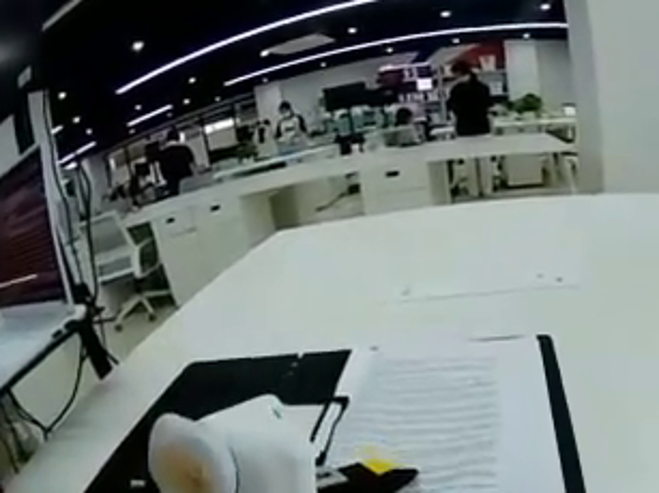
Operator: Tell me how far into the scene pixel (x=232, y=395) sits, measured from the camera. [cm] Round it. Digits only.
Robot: 51
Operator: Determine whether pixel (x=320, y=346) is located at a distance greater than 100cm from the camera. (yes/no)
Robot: No.
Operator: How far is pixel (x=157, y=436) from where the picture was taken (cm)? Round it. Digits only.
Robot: 17
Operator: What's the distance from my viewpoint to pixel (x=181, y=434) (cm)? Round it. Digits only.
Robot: 16
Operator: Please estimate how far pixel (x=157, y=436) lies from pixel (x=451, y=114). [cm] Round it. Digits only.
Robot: 475
